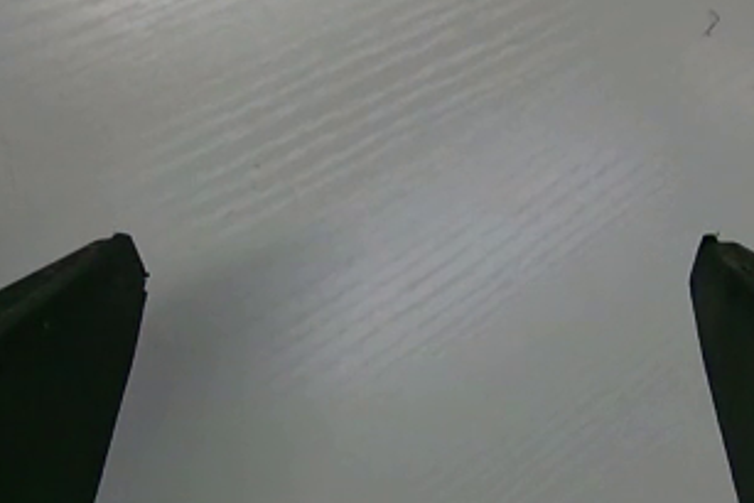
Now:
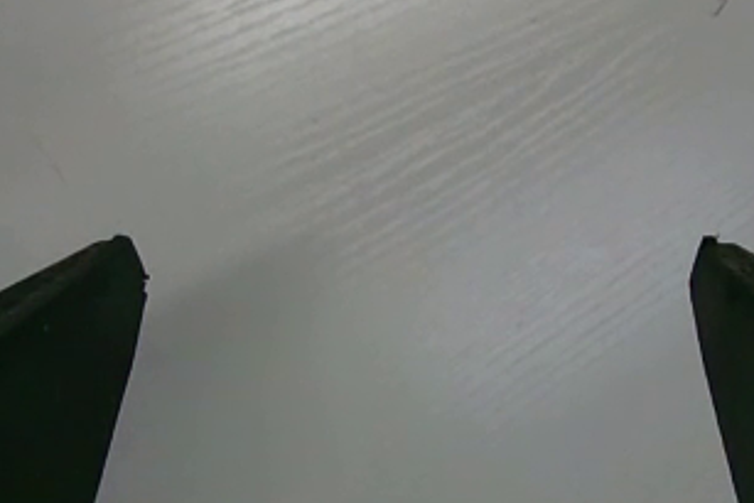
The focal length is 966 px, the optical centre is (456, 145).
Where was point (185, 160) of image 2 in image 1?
[95, 217]
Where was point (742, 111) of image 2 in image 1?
[730, 140]
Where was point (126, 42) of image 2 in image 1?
[18, 69]
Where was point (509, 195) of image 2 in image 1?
[482, 244]
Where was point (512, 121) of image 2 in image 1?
[486, 158]
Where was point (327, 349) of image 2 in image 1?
[270, 437]
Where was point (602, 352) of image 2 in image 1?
[579, 416]
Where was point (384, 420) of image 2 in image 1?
out of view
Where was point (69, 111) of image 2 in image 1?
out of view
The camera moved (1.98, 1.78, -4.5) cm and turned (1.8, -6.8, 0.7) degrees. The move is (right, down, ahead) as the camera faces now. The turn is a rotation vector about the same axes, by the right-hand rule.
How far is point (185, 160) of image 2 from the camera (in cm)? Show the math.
Same point in image 1: (95, 217)
Lens distortion: small
Without the rotation = (95, 217) rotated by (-1.8, 6.8, -0.7) degrees = (221, 248)
Parallax in y = 248 - 160 = 88 px
Pixels from centre = 248 - 145 = 103 px
Depth = (focal length * move down - pixels from centre * move ahead) / parallax = (966 * 1.78 - 103 * (-4.5)) / 88 = (1719.48 - (-463.5)) / 88 = 2182.98 / 88 = 24.8 cm
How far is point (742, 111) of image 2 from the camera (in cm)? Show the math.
Same point in image 1: (730, 140)
Lens distortion: small
Without the rotation = (730, 140) rotated by (-1.8, 6.8, -0.7) degrees = (859, 167)
Parallax in x = 859 - 742 = 117 px
Pixels from centre = 859 - 456 = 403 px
Depth = (focal length * move right - pixels from centre * move ahead) / parallax = (966 * 1.98 - 403 * (-4.5)) / 117 = (1912.68 - (-1813.5)) / 117 = 3726.18 / 117 = 31.8 cm
